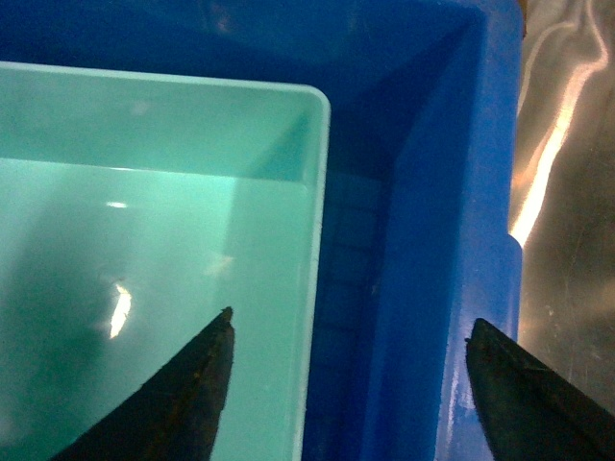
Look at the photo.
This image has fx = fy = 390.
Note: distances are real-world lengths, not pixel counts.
- spatial distance the spot at pixel (271, 34) to the spot at pixel (69, 97): 119 mm.
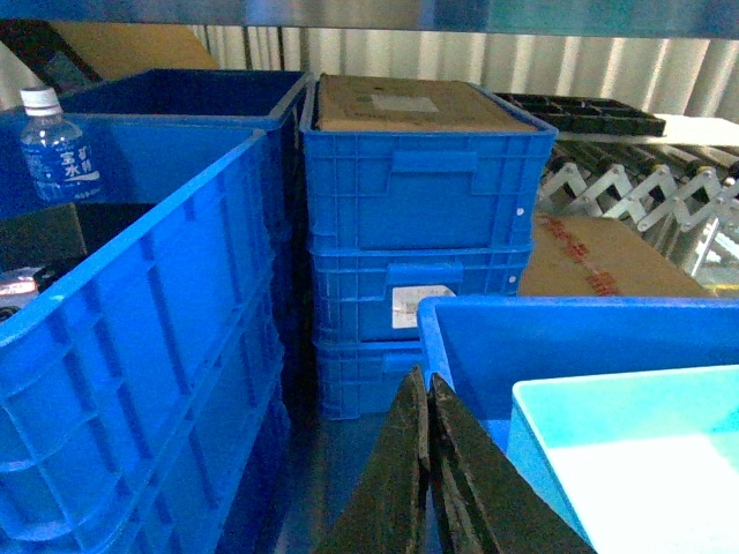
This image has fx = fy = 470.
- spatial distance the spot at pixel (274, 335) to the spot at pixel (691, 186): 1008 mm.
